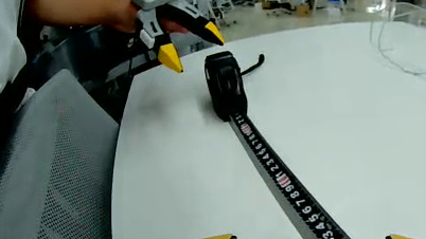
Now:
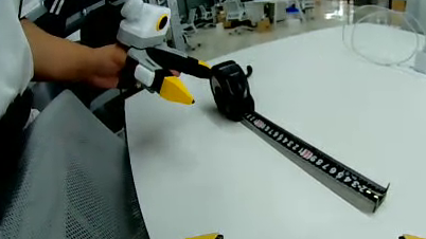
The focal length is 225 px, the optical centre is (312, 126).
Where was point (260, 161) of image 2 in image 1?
[232, 174]
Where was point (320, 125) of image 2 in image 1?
[313, 141]
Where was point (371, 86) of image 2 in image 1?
[389, 98]
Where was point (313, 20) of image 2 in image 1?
[353, 12]
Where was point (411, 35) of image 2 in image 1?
out of view
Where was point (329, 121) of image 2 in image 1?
[325, 136]
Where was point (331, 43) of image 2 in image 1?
[358, 40]
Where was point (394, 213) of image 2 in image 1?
out of view
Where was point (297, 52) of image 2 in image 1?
[318, 45]
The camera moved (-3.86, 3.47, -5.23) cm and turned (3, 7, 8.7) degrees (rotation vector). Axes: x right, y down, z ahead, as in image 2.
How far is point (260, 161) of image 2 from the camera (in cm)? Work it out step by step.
Match in image 1: (232, 174)
Lens distortion: too large to triangulate
Depth by eye ≈ 26.2 cm
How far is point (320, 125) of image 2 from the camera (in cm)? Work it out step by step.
Match in image 1: (313, 141)
Lens distortion: small
Corrected for the turn = (313, 141) rotated by (-3, -7, -8.7) degrees = (289, 155)
Disparity in x = 289 − 320 = -31 px
Pixels from centre = 289 − 312 = -23 px
Depth = (focal length × move right − pixels from centre × move ahead) / disparity = (225 × (-3.86) − (-23) × (-5.23)) / (-31) = (-868.5 − 120.29) / (-31) = -988.79 / (-31) = 31.9 cm
